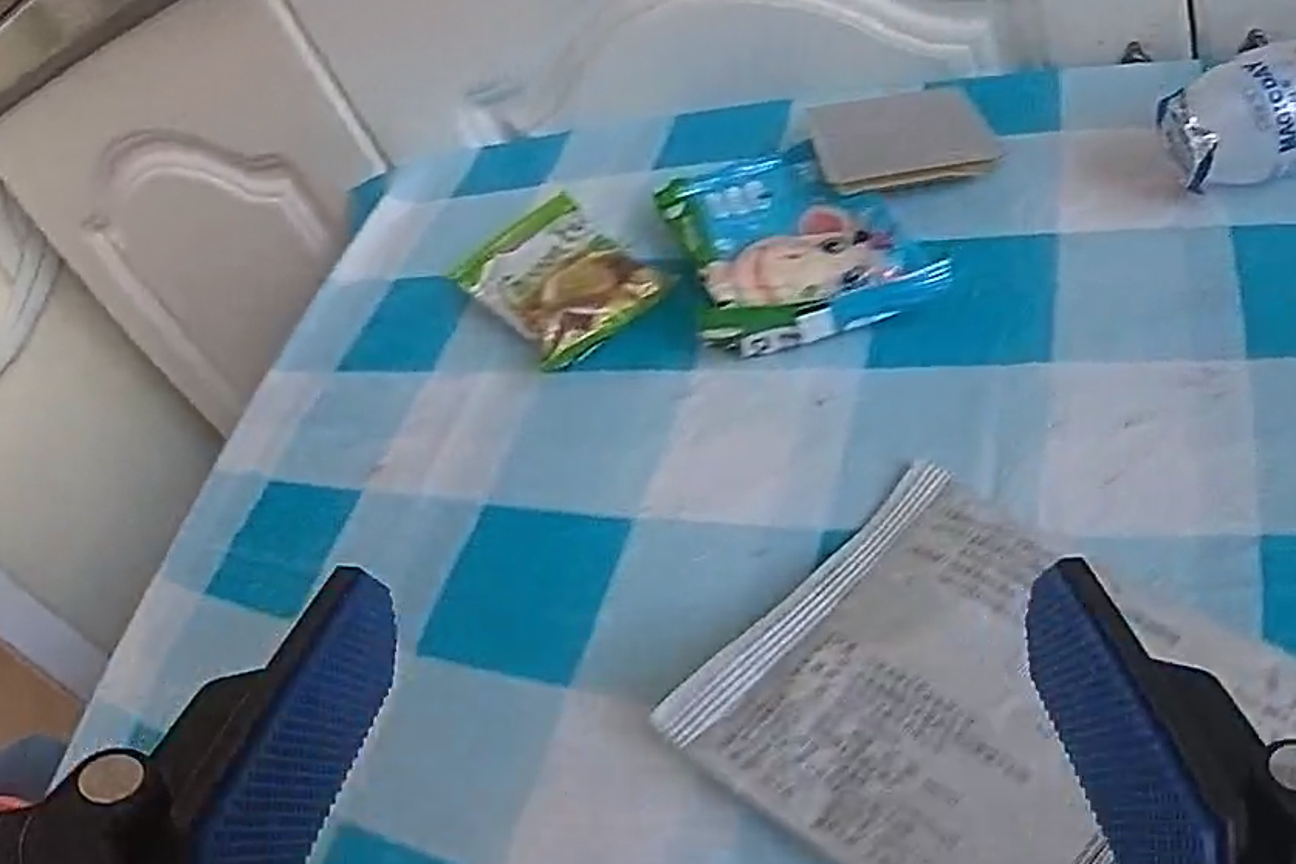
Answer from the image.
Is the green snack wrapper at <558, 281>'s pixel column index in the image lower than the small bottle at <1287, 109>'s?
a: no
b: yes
b
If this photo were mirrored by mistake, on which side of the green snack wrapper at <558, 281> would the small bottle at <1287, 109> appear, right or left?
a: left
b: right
a
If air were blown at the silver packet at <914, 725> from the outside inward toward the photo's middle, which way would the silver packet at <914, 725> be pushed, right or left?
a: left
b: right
a
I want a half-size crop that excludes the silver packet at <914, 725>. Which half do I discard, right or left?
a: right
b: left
a
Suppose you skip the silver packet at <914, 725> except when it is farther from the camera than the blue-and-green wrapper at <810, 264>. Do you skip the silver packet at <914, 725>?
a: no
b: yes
b
